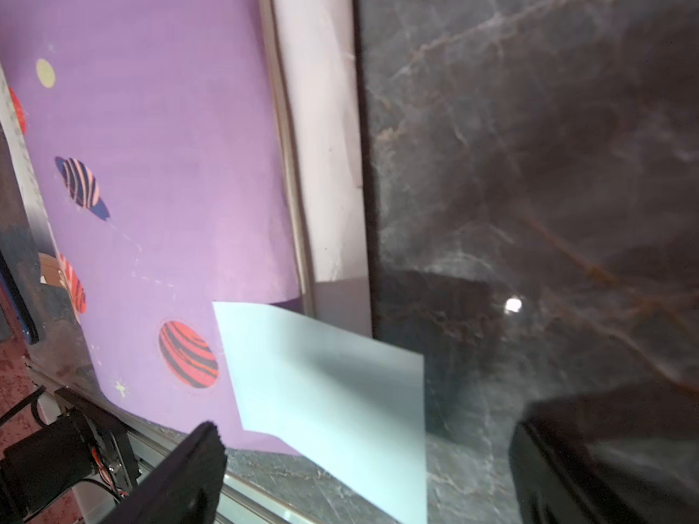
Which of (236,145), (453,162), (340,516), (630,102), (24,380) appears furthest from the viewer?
(24,380)

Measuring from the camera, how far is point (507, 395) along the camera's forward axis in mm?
98

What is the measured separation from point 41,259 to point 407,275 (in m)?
0.410

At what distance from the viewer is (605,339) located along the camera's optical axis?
0.261 ft

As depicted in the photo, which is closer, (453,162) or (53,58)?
(453,162)

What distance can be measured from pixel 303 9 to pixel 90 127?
3.60 inches

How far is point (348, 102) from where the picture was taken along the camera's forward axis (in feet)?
0.325

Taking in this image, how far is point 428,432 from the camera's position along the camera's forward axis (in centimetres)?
12.0

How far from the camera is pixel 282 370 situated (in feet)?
0.458

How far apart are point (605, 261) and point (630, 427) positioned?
37 millimetres

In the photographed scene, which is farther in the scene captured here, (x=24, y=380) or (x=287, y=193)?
(x=24, y=380)

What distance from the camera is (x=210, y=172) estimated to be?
0.386 feet

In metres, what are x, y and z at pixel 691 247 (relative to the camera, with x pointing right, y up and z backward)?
(0.065, 0.003, -0.065)

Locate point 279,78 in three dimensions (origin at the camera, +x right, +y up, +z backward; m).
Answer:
(-0.020, 0.050, -0.104)

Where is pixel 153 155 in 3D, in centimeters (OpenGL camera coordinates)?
(-6.7, 3.4, -12.4)

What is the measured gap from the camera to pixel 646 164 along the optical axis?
66mm

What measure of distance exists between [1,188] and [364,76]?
0.475 m

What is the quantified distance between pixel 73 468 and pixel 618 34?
0.490m

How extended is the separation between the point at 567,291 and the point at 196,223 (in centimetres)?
11.5

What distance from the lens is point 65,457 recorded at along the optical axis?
366 millimetres

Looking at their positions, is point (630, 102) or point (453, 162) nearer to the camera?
point (630, 102)

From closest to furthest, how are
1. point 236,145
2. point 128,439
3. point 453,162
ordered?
point 453,162 → point 236,145 → point 128,439

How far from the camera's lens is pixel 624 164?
6.8cm
